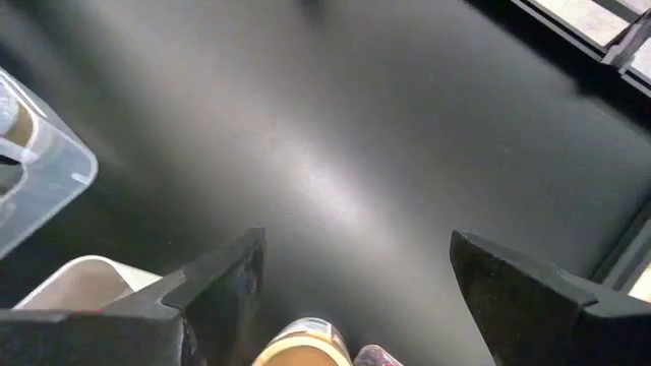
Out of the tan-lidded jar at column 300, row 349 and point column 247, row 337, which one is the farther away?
The farther one is point column 247, row 337.
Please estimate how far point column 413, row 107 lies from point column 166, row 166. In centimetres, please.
Estimated: 25.0 cm.
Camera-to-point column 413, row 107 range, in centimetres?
Roughly 33.7 cm.
